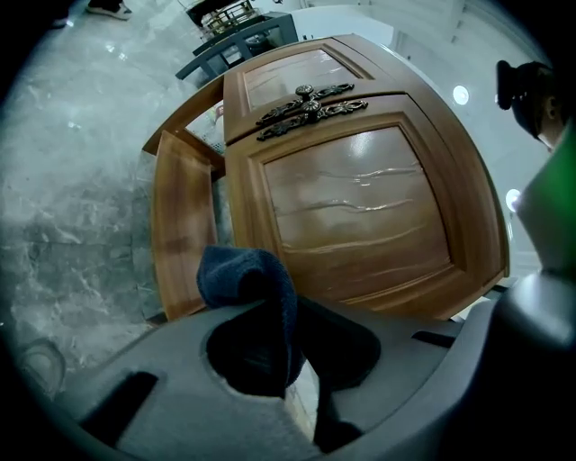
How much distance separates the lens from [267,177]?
0.15 m

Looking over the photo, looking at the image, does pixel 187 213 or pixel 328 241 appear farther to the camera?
pixel 187 213

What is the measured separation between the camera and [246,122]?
161 millimetres

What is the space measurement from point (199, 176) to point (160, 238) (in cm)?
27.6

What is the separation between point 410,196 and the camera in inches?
4.34

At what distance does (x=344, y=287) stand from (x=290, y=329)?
64 millimetres

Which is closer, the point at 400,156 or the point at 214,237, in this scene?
the point at 400,156

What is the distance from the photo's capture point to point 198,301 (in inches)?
12.21

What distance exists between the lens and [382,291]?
10.9 cm

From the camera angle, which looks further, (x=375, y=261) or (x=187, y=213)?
(x=187, y=213)

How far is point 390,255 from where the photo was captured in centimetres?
11.2

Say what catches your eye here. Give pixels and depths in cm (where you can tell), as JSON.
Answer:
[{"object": "wooden panel", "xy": [180, 224], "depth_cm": 32.5}, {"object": "wooden cabinet doors", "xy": [360, 207], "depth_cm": 12.4}, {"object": "dark blue cloth", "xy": [252, 283]}]

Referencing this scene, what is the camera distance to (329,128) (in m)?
0.13

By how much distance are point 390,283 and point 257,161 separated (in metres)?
0.20

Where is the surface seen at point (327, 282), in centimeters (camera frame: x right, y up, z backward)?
(3.9, -5.4, -12.6)

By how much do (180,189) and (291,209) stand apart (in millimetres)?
398

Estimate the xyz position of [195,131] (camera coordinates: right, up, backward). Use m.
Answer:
(-0.359, 0.379, -0.406)

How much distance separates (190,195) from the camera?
1.241 ft
